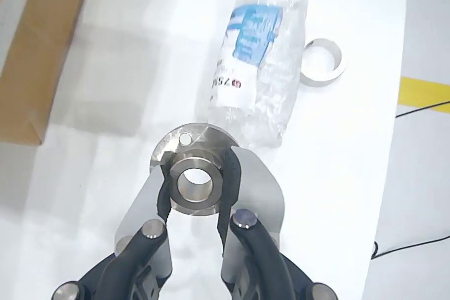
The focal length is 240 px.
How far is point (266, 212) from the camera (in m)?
0.09
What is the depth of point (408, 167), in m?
0.77
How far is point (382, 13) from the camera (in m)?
0.24
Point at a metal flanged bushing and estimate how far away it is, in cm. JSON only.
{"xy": [195, 148], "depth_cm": 12.3}
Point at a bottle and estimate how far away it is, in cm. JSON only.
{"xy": [257, 74], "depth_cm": 20.2}
